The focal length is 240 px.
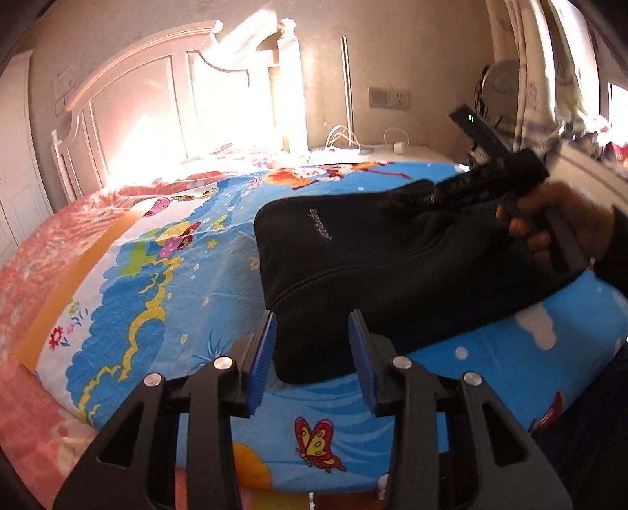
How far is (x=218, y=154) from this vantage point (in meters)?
0.716

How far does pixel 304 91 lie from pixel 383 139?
1.240ft

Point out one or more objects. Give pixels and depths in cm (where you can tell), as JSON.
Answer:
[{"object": "black pants", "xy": [376, 266]}, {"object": "white headboard", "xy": [165, 90], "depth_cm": 69.5}, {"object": "curtain", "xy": [549, 77]}, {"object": "blue cartoon bedspread", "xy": [165, 282], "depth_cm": 29.0}]

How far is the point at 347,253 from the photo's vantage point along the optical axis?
0.229 meters

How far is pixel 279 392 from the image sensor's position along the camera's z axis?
0.164 meters

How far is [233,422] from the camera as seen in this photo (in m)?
0.143

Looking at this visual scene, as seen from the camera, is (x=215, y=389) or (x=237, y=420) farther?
(x=237, y=420)

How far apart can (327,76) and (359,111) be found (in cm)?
19.4

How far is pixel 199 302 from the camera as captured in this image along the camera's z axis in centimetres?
25.2

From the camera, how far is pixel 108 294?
26.9cm

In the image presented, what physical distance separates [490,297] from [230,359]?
0.768 ft

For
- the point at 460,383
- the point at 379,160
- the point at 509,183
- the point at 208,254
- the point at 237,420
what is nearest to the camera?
the point at 460,383

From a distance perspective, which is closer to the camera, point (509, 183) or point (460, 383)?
point (460, 383)

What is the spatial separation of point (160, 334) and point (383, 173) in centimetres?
51.3

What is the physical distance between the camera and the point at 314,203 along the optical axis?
0.950 ft

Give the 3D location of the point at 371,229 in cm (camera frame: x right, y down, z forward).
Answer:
(6.4, -3.3, 26.2)

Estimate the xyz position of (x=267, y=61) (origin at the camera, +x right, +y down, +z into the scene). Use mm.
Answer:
(-175, -746, 675)

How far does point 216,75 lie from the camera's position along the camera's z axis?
2.267 ft
